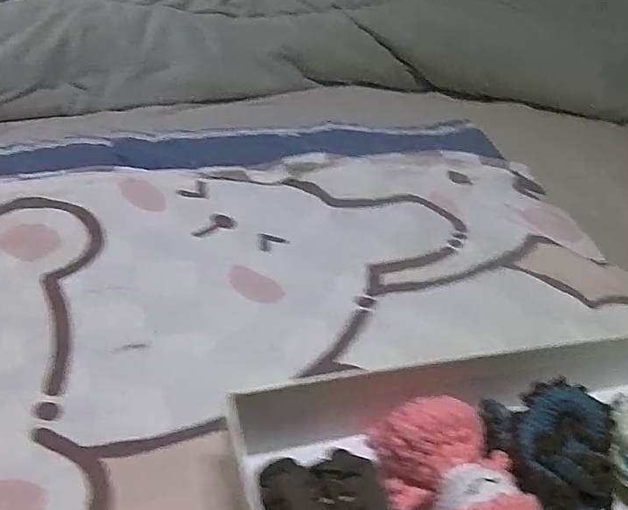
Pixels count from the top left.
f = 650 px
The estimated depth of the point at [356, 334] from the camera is 43.7 cm.
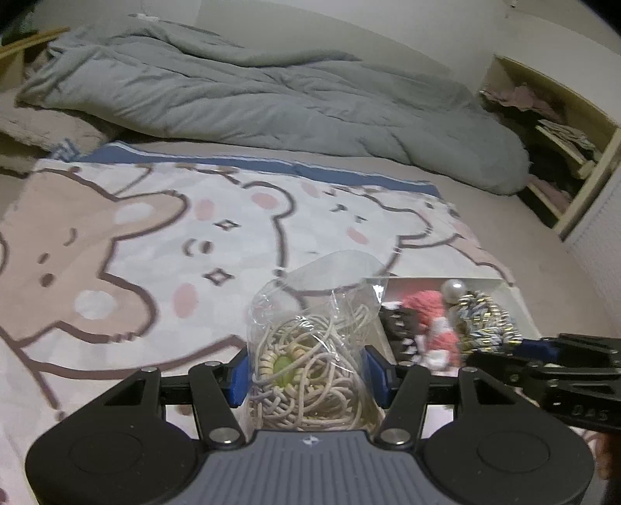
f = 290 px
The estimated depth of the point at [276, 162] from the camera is 59.6 cm.
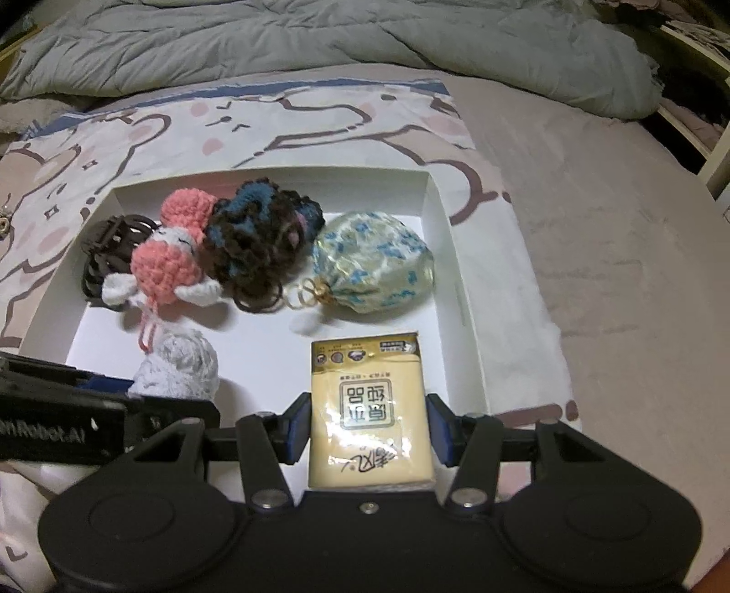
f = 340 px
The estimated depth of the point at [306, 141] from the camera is 36.9 cm.
